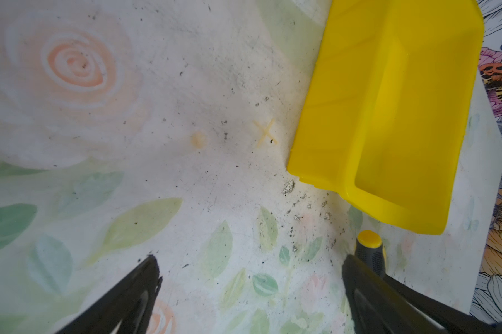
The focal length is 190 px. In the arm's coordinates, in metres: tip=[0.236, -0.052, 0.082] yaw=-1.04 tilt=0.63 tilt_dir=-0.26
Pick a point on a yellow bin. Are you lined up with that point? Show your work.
Yellow bin: at (378, 139)
Spot straight below the gripper: (210, 222)
Error right in the image ≈ 0.243 m
Error up in the image ≈ 0.072 m
Image right, in the arm's axes = (cos(yaw), sin(yaw)) = (cos(-1.04), sin(-1.04)) = (0.506, -0.862)
Image up, in the arm's axes = (-sin(yaw), cos(yaw)) = (0.862, 0.506)
Move = error right × image right + error up × image up = 0.243 × (0.506, -0.862) + 0.072 × (0.862, 0.506) = (0.185, -0.173) m
Goal = tip + move = (0.236, -0.052) + (0.185, -0.173) = (0.421, -0.225) m
Length of the move = √(0.185² + (-0.173)²) = 0.253 m
Lined up (within 0.02 m)? 0.253 ≥ 0.02, so no
